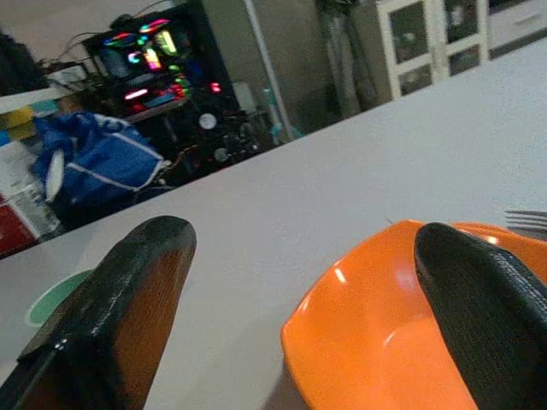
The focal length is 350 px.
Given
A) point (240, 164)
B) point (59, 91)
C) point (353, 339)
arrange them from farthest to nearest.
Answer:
point (59, 91)
point (240, 164)
point (353, 339)

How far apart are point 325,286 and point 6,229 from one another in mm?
807

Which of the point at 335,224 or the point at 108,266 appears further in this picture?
the point at 335,224

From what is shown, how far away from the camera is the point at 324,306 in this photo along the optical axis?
254 millimetres

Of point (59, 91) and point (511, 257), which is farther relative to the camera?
point (59, 91)

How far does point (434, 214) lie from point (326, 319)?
201 mm

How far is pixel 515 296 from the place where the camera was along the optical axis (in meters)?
0.06

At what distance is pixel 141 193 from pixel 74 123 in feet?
0.73

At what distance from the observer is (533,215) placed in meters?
0.32

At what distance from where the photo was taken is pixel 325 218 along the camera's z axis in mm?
450

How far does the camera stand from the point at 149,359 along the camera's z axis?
2.86 inches

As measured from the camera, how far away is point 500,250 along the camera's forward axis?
0.244 feet

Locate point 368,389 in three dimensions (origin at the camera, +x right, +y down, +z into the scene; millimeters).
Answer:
(56, 119, 223)

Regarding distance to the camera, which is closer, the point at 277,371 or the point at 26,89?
the point at 277,371

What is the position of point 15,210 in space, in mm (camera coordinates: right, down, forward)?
(-578, 15, 754)

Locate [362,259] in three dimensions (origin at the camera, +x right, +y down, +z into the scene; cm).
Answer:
(6.6, 4.4, 27.9)

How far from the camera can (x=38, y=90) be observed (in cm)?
101.1

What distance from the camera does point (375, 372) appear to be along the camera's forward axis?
23.6 centimetres

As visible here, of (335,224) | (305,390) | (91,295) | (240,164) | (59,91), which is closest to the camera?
(91,295)

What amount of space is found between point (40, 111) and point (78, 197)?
25.4 cm

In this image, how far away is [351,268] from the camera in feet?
0.90

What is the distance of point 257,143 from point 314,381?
0.80 metres

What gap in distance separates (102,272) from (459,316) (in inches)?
3.04
